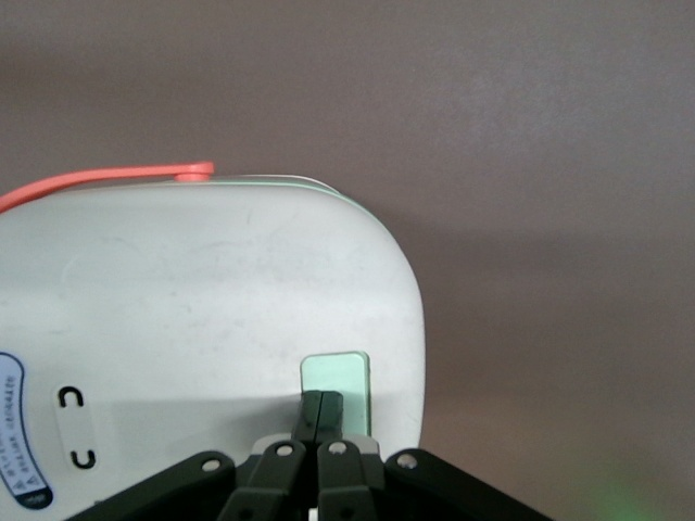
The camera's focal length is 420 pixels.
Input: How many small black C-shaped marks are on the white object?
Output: There are two black C-shaped marks.
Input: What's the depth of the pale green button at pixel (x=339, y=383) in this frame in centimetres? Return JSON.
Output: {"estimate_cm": 15.5}
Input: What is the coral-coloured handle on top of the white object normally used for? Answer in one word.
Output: Carrying
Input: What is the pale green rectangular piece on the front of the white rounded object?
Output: a latch or clip
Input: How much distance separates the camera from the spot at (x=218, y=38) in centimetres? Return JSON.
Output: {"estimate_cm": 28.4}
